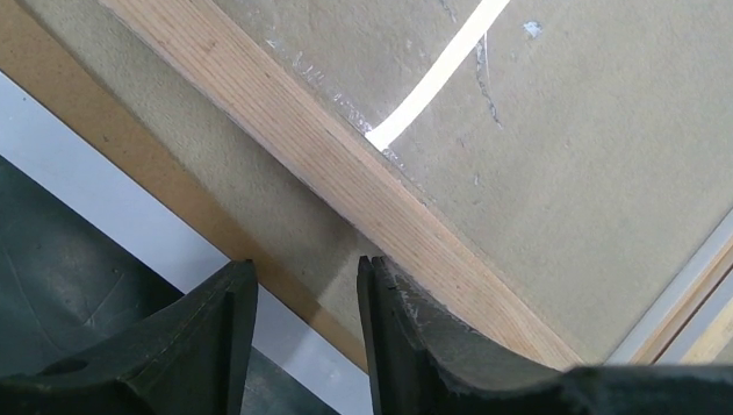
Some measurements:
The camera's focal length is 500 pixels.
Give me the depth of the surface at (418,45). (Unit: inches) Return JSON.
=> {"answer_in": 6.1}
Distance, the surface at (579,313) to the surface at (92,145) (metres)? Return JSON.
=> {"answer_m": 0.184}
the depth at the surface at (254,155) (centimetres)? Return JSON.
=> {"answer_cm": 14.5}
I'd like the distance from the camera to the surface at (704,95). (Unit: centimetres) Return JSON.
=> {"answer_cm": 19.9}
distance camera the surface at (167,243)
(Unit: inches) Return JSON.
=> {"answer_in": 5.5}
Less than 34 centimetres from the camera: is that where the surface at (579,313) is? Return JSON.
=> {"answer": true}
